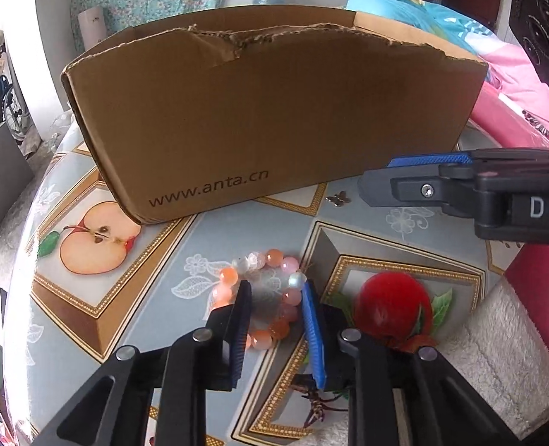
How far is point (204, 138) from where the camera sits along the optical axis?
12.4cm

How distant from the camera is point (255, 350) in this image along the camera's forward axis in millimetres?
113

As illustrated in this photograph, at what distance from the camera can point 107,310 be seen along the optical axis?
12.0 cm

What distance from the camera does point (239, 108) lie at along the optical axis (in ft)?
0.383

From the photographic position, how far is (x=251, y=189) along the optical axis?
0.167 meters

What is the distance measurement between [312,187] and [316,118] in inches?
2.28

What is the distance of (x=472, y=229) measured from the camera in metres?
0.161

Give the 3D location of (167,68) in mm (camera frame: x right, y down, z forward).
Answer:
(-46, -66, 87)

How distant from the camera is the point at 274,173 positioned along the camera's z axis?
0.530ft

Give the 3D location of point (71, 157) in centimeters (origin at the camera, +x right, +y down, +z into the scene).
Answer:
(-22.6, -7.3, 20.9)

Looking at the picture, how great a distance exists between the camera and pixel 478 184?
0.058 meters

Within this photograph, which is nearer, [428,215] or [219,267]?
[219,267]

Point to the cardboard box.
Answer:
(267, 128)

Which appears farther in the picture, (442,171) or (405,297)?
(405,297)

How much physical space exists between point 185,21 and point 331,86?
231 millimetres

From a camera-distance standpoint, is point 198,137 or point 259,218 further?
point 259,218

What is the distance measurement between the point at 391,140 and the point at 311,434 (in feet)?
0.646

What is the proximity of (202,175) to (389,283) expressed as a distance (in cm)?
12.6

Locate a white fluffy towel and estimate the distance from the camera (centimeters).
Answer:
(462, 356), 10.5 centimeters

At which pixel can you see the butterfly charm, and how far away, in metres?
[336, 198], 0.177 metres
